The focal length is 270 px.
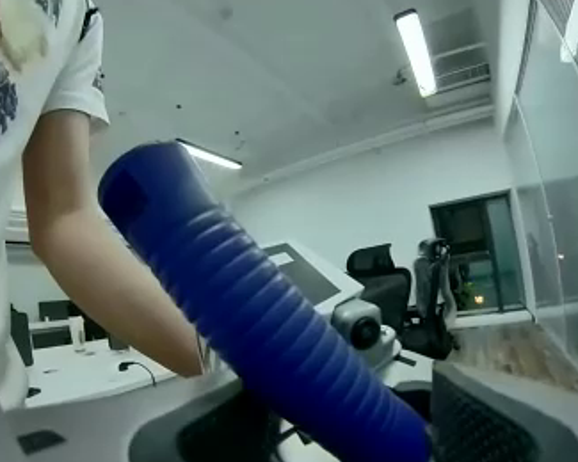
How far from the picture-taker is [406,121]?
3.518 m

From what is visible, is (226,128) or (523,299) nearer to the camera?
(523,299)

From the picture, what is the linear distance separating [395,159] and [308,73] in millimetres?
1819

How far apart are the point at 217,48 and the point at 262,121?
5.051ft

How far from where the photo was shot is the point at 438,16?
2.232m

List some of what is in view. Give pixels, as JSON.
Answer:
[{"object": "blue grip", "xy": [258, 311]}]

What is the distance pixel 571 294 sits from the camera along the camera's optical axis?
1305 millimetres

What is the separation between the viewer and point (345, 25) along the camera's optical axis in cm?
247.0

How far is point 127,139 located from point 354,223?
3.838 meters

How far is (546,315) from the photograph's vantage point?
196.9cm

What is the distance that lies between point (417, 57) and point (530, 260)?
9.073 feet

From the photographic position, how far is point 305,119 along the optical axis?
418.1cm

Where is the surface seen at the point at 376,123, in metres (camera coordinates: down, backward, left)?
(-1.707, -3.869, -1.308)

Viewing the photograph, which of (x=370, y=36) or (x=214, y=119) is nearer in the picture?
(x=370, y=36)

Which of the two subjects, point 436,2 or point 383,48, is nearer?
point 436,2

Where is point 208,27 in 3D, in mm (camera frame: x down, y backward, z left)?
(-2066, -2427, 916)

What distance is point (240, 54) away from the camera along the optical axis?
283.7cm

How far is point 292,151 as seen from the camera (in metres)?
4.828
